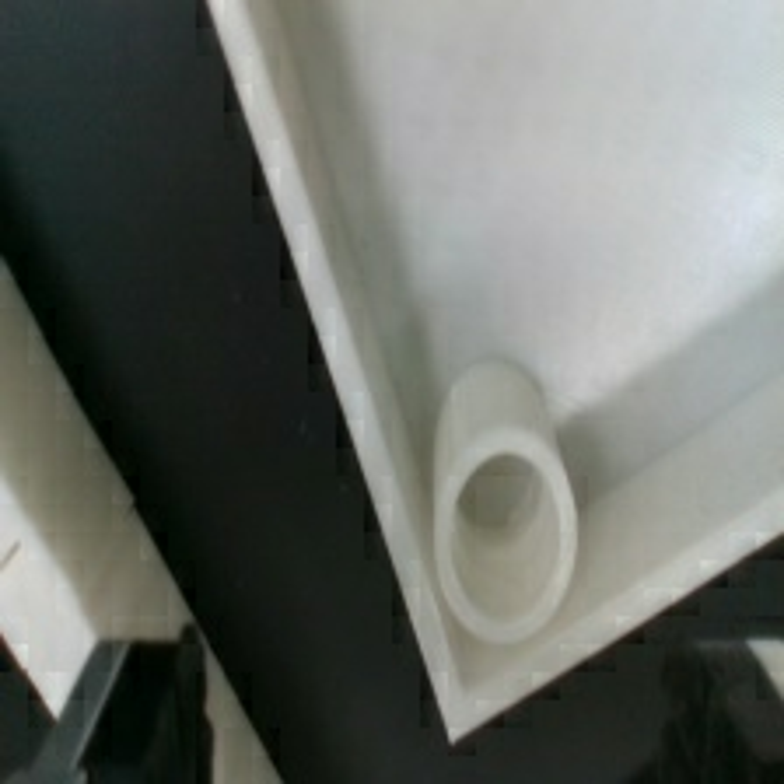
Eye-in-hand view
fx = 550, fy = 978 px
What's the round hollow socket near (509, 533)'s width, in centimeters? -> 3.1 centimeters, roughly.
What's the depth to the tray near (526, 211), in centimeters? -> It's about 13.7 centimeters away.
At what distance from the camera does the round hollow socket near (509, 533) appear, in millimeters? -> Approximately 149 millimeters.
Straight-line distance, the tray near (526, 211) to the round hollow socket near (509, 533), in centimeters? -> approx 4.8 centimeters
